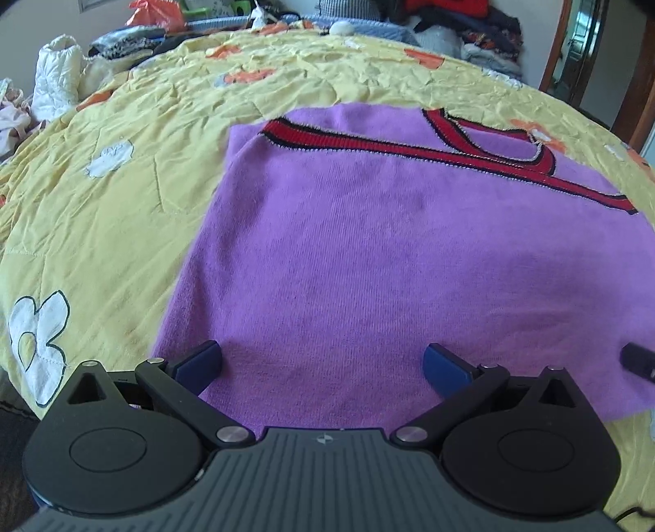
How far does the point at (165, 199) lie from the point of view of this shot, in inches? 8.5 inches
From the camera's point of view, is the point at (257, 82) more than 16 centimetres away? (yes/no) Yes
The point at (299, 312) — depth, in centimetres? 15.7 centimetres
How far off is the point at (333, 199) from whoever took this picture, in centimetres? 19.8 centimetres
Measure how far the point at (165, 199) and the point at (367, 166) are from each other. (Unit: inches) 6.3 inches
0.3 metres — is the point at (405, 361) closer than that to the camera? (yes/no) Yes
